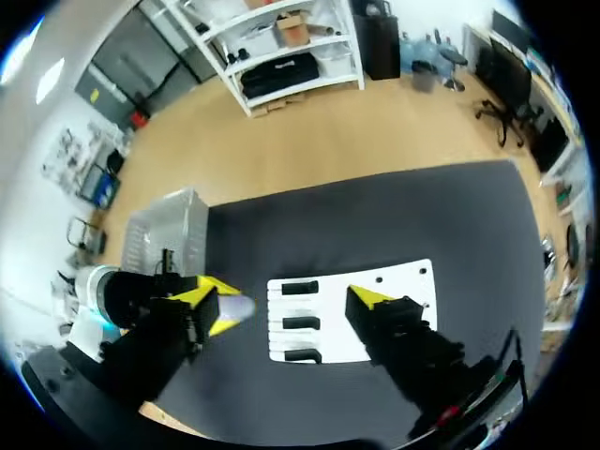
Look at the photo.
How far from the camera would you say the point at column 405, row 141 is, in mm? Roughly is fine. 1158
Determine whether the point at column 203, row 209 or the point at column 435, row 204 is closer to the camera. point at column 435, row 204
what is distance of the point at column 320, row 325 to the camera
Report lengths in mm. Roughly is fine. 281
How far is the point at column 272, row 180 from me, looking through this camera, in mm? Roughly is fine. 1408
